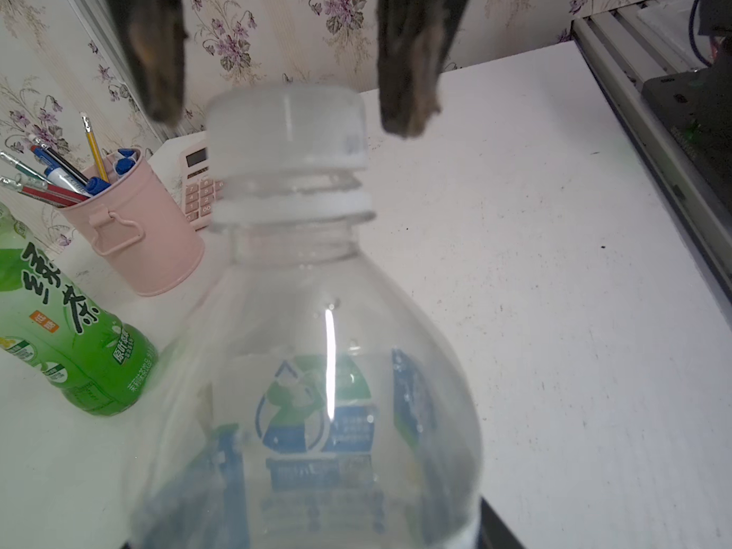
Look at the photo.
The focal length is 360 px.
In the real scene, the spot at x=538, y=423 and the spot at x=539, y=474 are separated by 25 mm, point to point.
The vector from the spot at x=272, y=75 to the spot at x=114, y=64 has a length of 305 mm.
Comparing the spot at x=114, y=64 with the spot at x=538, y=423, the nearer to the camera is the spot at x=538, y=423.
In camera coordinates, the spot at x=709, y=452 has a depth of 189 mm.
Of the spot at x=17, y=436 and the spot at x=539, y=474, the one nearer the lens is the spot at x=539, y=474.
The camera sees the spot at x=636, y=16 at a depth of 495 mm.
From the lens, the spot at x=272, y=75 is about 634 mm away.
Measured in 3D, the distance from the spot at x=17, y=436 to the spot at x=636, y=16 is 810 mm.
